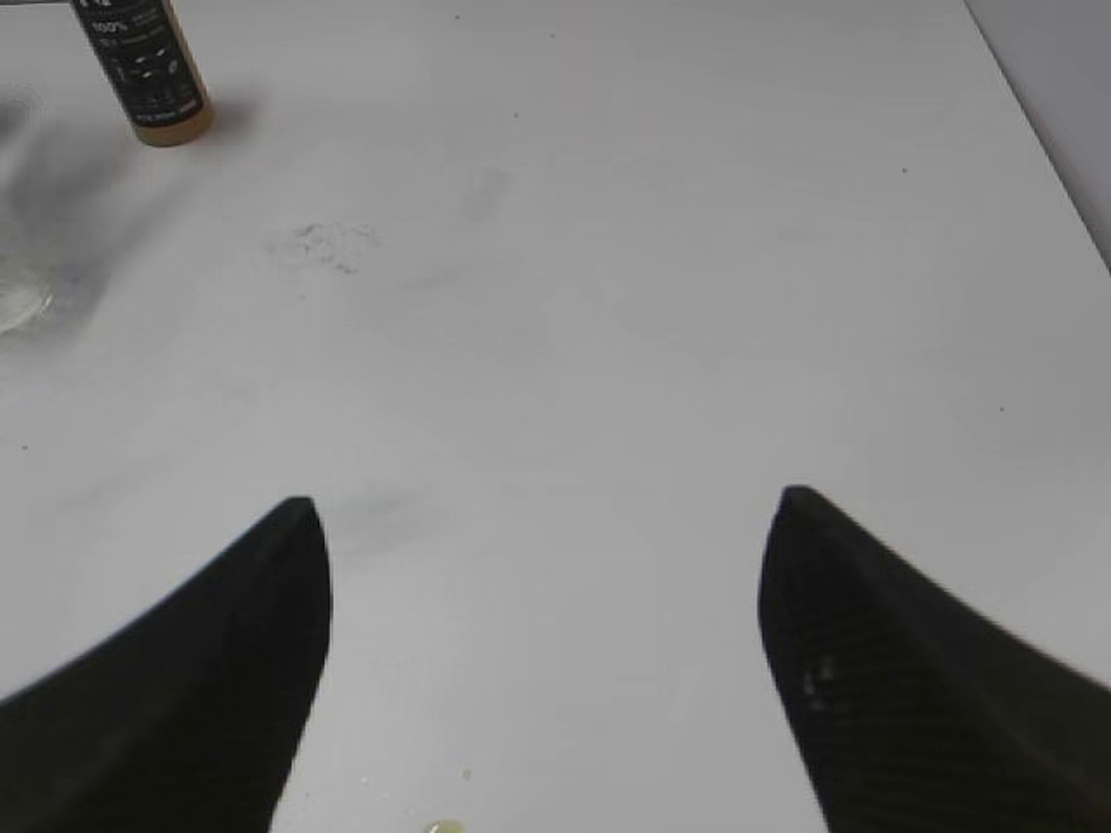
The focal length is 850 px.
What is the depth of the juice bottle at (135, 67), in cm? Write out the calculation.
Actual size ≈ 4.8 cm
Opposite edges: (109, 81), (185, 43)
Apparent size = sqrt((185 - 109)^2 + (81 - 43)^2) = 85 px
Depth = focal length * actual size / apparent size = 850 * 4.8 / 85 = 48.0 cm
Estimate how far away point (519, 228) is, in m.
0.483
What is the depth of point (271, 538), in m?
0.101
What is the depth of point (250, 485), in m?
0.380
